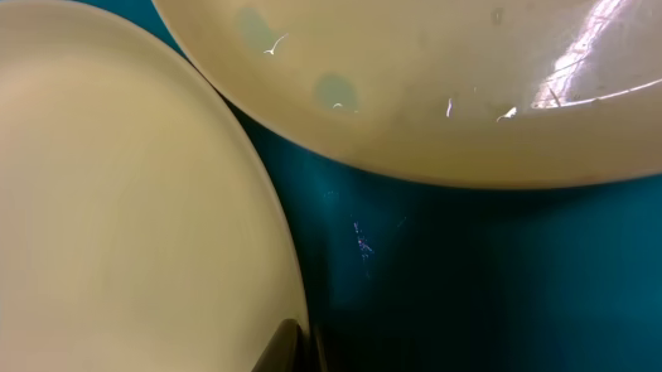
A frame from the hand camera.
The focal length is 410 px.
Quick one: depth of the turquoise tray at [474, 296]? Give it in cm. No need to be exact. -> 10
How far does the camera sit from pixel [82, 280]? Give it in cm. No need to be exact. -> 13
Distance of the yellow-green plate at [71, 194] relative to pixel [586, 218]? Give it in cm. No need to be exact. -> 15
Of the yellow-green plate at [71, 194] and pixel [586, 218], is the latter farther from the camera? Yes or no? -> no
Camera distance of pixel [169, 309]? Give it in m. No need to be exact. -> 0.12
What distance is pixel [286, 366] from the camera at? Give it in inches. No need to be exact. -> 3
